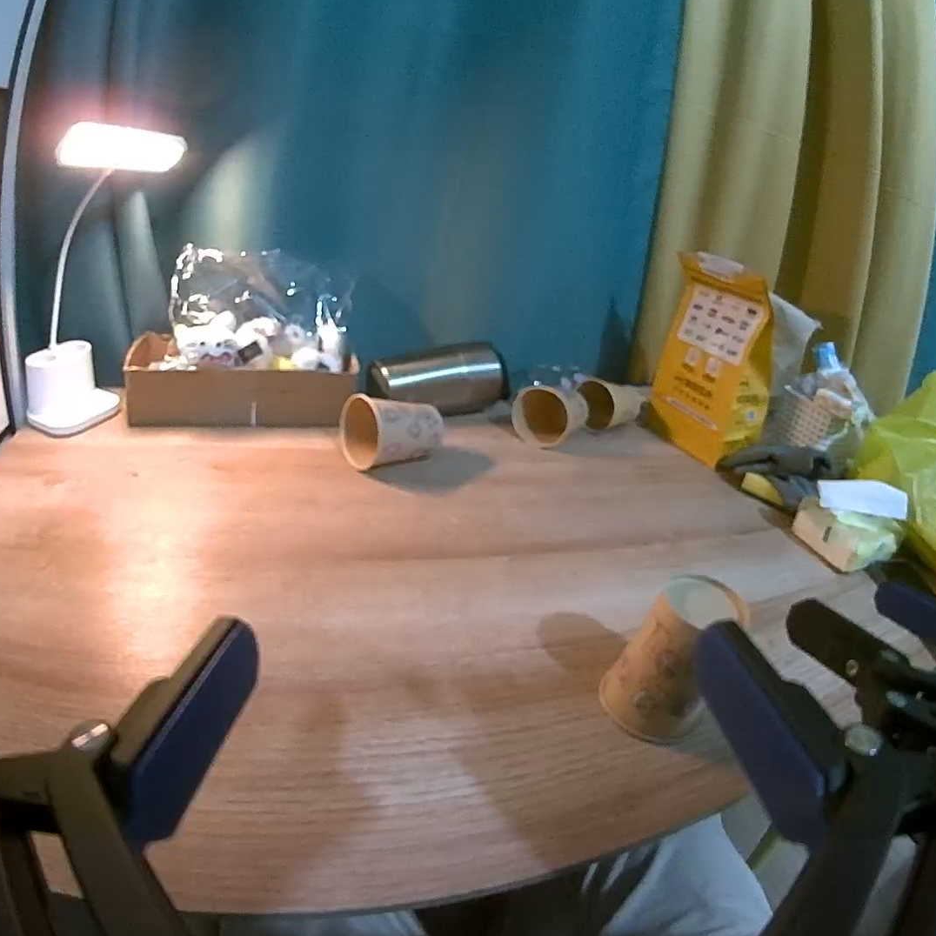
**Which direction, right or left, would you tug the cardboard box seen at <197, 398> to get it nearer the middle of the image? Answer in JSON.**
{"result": "right"}

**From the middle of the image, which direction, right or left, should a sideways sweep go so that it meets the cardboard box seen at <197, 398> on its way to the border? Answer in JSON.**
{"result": "left"}

